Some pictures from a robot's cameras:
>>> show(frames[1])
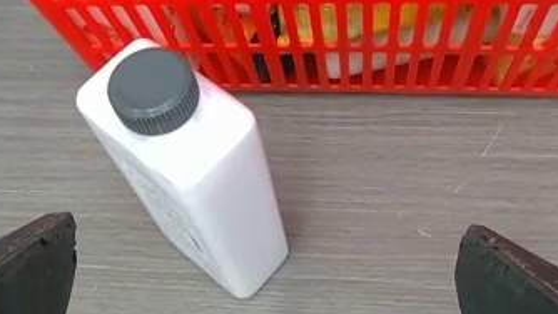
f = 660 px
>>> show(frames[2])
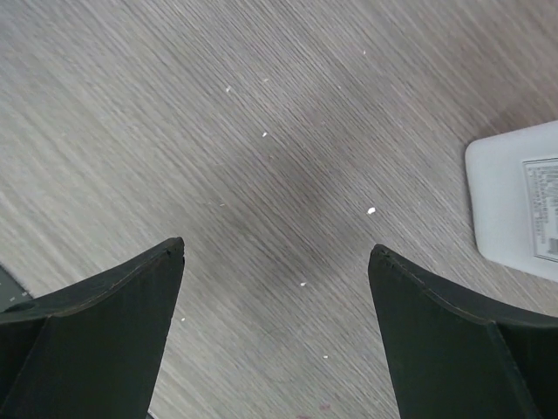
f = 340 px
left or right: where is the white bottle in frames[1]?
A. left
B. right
A. left
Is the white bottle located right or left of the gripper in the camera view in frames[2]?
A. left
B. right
B. right
